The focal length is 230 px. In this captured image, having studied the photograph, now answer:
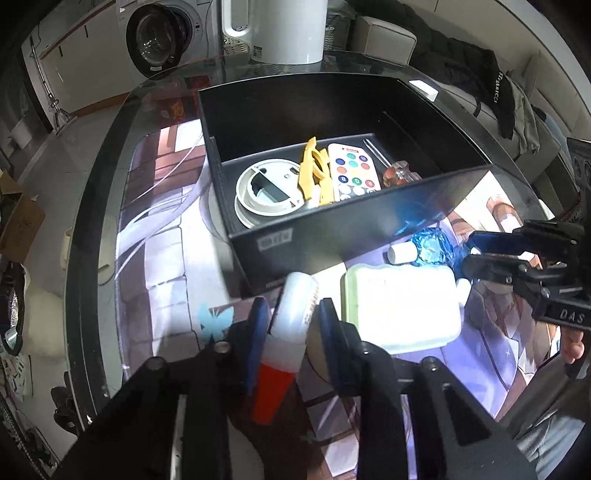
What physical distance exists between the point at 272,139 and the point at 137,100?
31.4 centimetres

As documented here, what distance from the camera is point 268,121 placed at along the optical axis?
0.15 m

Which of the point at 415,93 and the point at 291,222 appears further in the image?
the point at 415,93

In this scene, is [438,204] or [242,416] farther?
[438,204]

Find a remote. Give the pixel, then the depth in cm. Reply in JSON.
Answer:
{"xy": [353, 170], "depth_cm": 16.9}

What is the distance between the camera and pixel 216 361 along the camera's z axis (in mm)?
69

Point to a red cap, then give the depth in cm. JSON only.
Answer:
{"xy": [273, 393], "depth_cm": 9.6}

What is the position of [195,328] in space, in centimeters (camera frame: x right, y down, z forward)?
(-5.9, 4.9, 11.9)

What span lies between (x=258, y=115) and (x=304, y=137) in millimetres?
51

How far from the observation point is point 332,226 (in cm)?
8.8

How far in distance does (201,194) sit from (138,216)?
0.06 metres

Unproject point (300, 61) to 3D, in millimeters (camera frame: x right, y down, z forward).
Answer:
(11, -328, 306)

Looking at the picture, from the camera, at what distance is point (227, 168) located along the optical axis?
17.0 centimetres

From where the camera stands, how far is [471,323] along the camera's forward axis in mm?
128

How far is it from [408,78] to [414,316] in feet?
1.66

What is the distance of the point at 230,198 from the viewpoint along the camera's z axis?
15.6 centimetres

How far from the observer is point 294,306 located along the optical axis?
0.11 meters

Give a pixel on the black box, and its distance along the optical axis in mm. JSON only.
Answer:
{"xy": [332, 229], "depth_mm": 89}

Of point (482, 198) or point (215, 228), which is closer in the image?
point (215, 228)

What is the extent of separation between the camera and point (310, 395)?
10.7 centimetres
